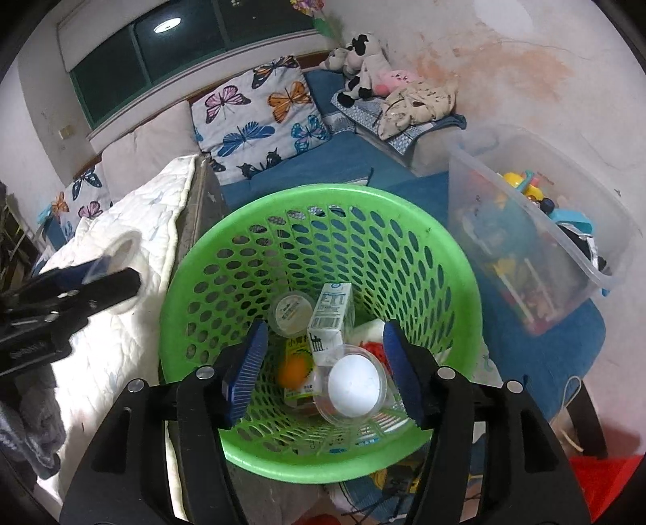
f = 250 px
Find which of the yellow-green carton seen at 296,372 and the point at 175,390 lies farther from the camera. Answer in JSON. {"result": "yellow-green carton seen at 296,372"}
How far apart are the yellow-green carton seen at 296,372 and the milk carton seen at 331,319 in real space, point to point in cm? Answer in JSON. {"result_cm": 9}
If you measured from the camera, would the white lid seen at 353,386 or the point at 519,351 be closer? Answer in JSON. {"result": "white lid seen at 353,386"}
What depth would a depth sensor at the camera report for the small jelly cup seen at 290,313 in cm? Answer in JSON. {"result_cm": 34}
How far off is the milk carton seen at 331,319 from whoever took this picture in cm? Answer in JSON. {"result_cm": 29}
How far does the green basket seen at 323,192 lie from the point of view of this shot in cm? Answer in JSON. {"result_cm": 26}
distance from camera to the point at 458,391 in cm? Answer in JSON. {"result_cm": 6}
